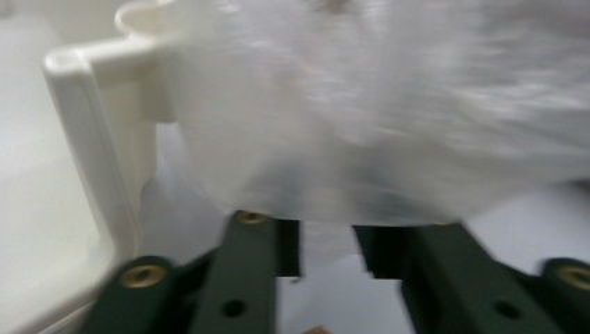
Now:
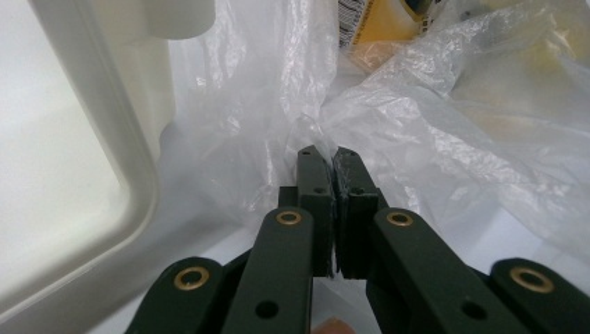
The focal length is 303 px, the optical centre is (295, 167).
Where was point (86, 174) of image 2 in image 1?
[68, 226]
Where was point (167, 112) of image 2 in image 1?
[150, 169]
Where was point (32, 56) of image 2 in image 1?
[25, 111]
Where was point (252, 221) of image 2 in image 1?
hidden
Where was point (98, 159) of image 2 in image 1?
[80, 211]
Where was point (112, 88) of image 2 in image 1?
[110, 168]
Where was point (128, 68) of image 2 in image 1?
[122, 144]
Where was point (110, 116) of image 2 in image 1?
[106, 188]
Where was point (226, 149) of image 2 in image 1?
[202, 204]
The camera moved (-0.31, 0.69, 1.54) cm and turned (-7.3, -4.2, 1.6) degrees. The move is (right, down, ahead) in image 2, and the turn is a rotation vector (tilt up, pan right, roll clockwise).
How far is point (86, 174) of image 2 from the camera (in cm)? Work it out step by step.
In image 1: (68, 226)
Lens distortion: small
Without the rotation = (68, 226) rotated by (7.3, 4.2, -1.6) degrees = (105, 190)
Shift in x = 105 - 86 = 19 px
Pixels from centre = 105 - 295 = -190 px
Depth = (focal length * move right - pixels from centre * move ahead) / shift = (303 * (-0.31) - (-190) * 1.54) / 19 = (-93.93 - (-292.6)) / 19 = 198.67 / 19 = 10.5 cm
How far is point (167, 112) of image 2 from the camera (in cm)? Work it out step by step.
In image 1: (150, 169)
Lens distortion: small
Without the rotation = (150, 169) rotated by (7.3, 4.2, -1.6) degrees = (175, 134)
Shift in y = 134 - 112 = 22 px
Pixels from centre = 134 - 167 = -33 px
Depth = (focal length * move down - pixels from centre * move ahead) / shift = (303 * 0.69 - (-33) * 1.54) / 22 = (209.07 - (-50.82)) / 22 = 259.89 / 22 = 11.8 cm
